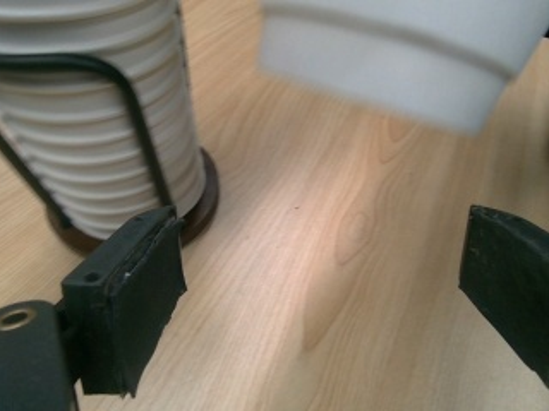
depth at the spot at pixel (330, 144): 29 centimetres
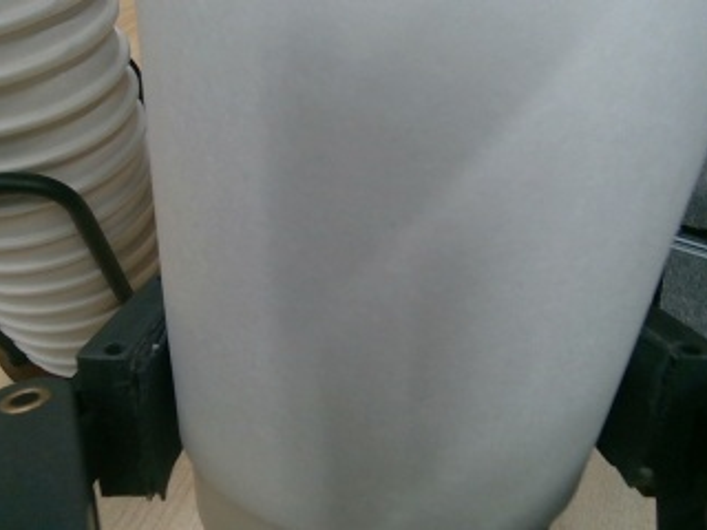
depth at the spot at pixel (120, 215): 17 centimetres
